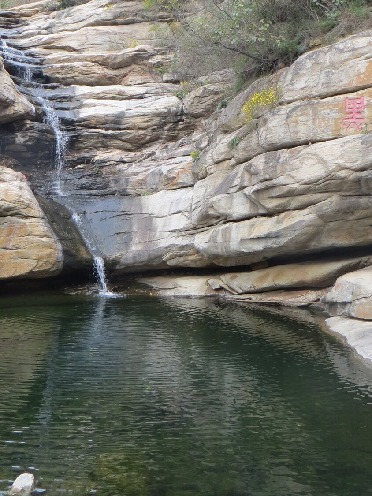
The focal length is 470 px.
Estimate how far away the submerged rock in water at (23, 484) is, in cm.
426.2
